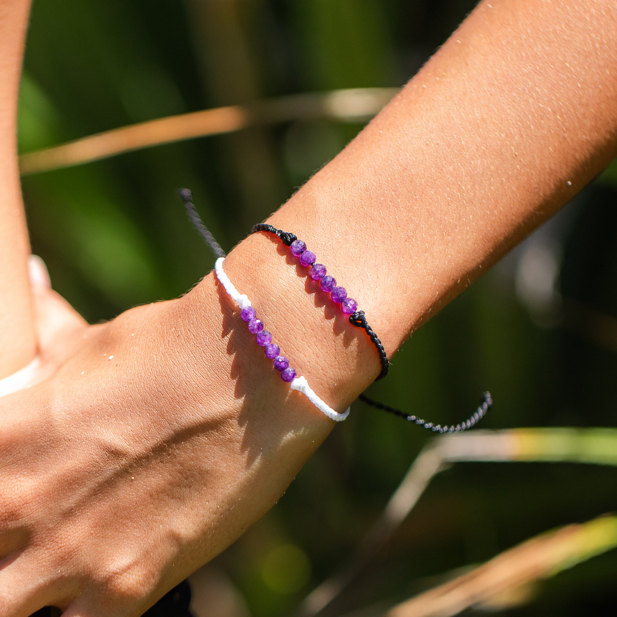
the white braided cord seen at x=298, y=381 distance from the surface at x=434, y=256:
2.0 in
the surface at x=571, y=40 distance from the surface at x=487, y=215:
1.9 in
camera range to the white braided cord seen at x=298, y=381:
8.6 in
